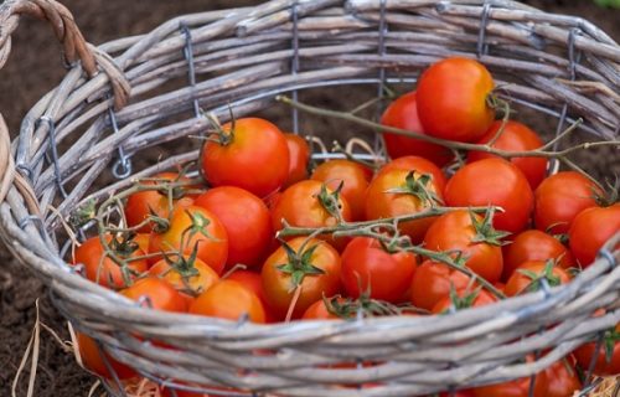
In this image, the depth of the ripe tomato at (248, 156) is roughly 36.1 in.
In this image, the depth of the small cherry tomato at (455, 99) is roughly 36.8 in.
In this image, the depth of point (273, 65) is roughly 39.5 in.
In this image, the depth of point (351, 168) is roughly 38.0 in.
In this image, the depth of point (120, 307) is roughly 29.9 in.
In this image, the depth of point (486, 3) is roughly 38.5 in.
